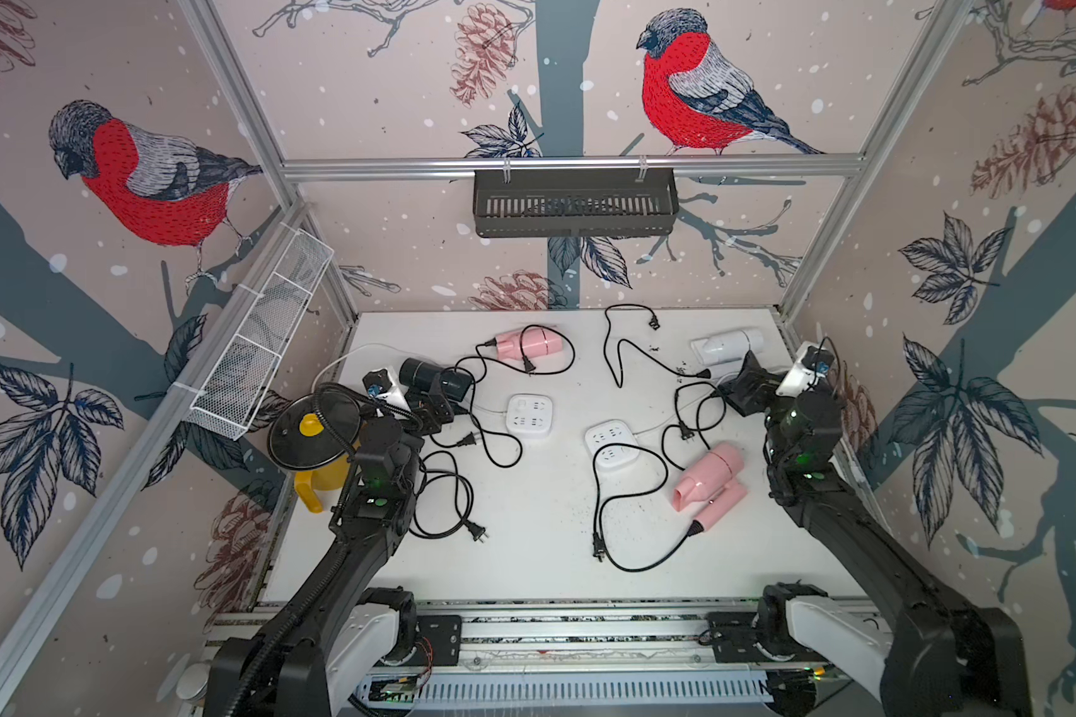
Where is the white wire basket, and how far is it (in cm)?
(227, 401), 73.2 cm
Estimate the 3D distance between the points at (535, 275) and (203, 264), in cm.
69.7
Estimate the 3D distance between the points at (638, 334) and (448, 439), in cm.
55.1
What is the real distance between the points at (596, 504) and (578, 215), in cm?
63.6
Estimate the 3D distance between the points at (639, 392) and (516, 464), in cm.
33.7
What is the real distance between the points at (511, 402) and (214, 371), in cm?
54.3
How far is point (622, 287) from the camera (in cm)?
122.9
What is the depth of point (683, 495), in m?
0.847
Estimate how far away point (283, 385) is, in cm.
99.2
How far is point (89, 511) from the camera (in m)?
0.530
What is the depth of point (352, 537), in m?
0.558
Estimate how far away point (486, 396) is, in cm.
105.9
